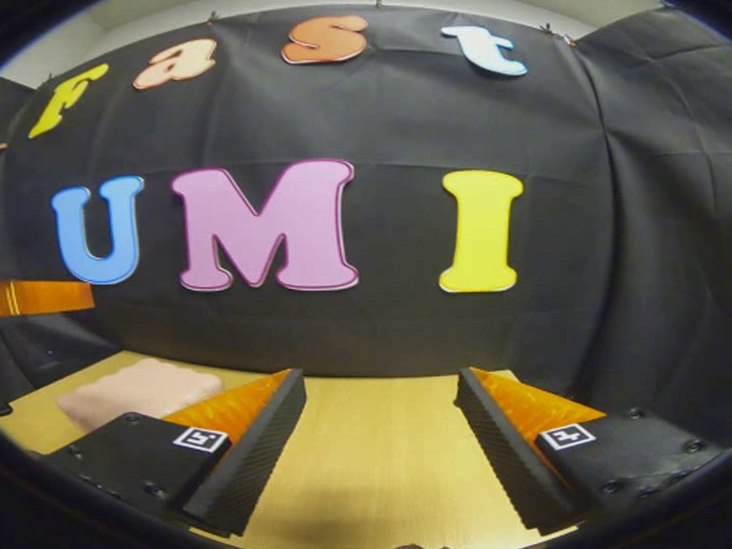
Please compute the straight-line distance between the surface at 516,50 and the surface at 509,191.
Roughly 16.8 in.
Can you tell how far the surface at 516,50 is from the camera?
Estimated at 19.8 in.
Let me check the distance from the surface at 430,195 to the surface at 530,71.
Somewhere around 18.0 in.
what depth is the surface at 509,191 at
Close to 22.6 in.
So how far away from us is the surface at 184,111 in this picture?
The surface at 184,111 sits about 20.0 in away.
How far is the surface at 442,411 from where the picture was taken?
I'd estimate 23.0 in.
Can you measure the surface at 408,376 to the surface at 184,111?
Close to 33.5 in.
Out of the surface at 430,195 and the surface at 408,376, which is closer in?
The surface at 430,195, I think.
